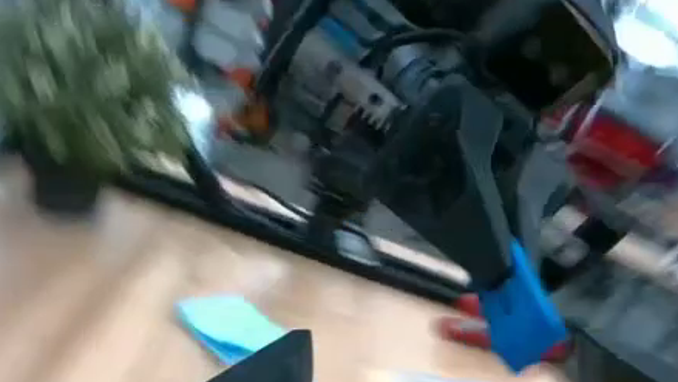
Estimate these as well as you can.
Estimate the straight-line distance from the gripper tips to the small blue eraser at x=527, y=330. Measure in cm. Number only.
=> 4.3
